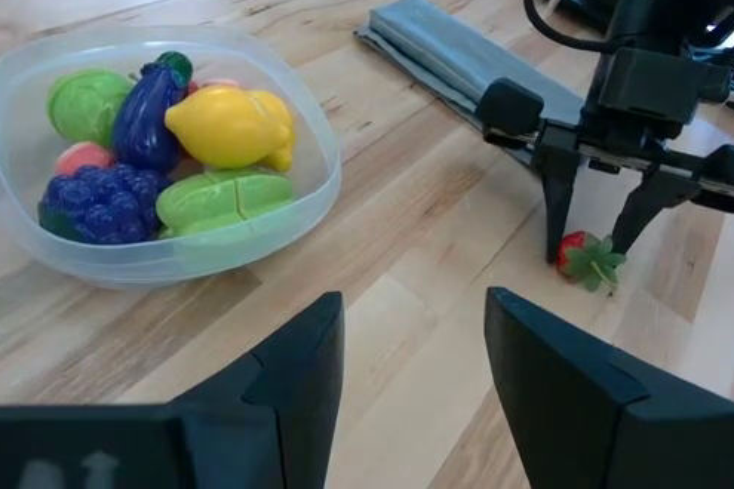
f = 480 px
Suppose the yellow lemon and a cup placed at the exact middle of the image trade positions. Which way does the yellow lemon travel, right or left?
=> right
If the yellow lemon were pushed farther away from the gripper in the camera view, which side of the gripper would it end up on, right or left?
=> left
